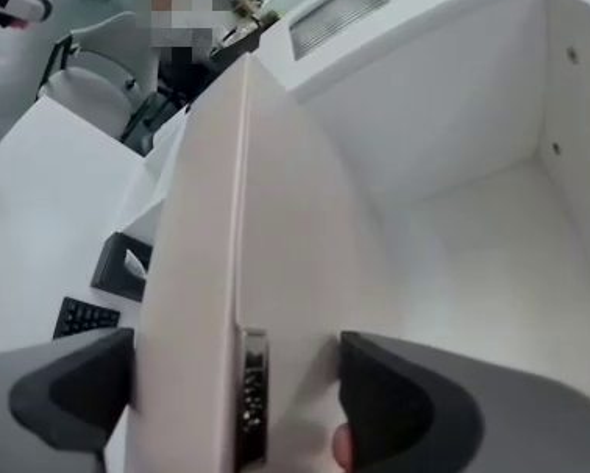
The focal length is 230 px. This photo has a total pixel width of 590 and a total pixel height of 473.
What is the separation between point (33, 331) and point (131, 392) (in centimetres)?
50.8

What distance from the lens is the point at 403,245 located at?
34.7 centimetres

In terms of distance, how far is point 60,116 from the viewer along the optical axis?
0.380 meters

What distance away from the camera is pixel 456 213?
316 mm

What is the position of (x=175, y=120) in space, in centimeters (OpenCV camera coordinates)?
(-64.8, -65.2, 110.7)

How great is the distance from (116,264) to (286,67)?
0.483 metres

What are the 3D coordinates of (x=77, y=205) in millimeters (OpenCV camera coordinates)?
(-522, -67, 415)

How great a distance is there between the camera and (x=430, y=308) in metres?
0.296

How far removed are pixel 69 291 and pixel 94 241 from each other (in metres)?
0.136

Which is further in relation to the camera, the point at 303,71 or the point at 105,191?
the point at 105,191

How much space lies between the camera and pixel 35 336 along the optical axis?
0.289m

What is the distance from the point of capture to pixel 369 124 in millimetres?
233

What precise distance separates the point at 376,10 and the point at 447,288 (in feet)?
1.053

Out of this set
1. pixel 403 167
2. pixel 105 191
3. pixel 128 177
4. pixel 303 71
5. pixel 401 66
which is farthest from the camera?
pixel 128 177

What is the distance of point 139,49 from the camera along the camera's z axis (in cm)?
75.2

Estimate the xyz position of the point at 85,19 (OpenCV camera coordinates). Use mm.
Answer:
(-1853, -2071, 1099)

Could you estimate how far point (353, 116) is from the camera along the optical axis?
8.84 inches

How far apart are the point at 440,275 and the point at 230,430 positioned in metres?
0.318

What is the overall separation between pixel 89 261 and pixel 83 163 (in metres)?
0.266

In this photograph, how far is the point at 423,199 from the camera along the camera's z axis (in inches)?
13.66

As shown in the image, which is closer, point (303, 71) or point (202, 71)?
point (303, 71)

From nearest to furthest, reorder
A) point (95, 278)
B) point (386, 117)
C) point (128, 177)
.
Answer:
1. point (386, 117)
2. point (95, 278)
3. point (128, 177)

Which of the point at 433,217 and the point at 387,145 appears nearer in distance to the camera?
the point at 387,145
